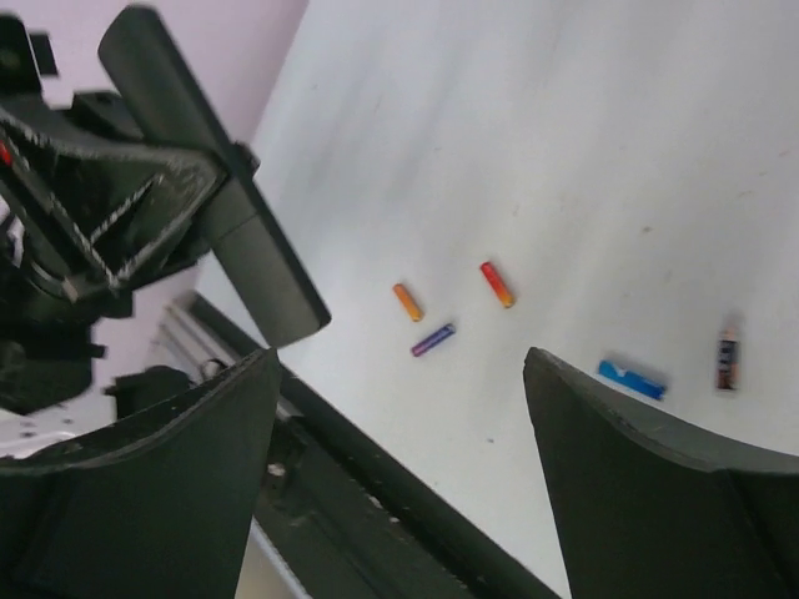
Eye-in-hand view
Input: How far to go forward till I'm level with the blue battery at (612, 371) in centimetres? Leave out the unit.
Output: 8.5
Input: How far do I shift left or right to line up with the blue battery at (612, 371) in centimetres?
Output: right by 13.7
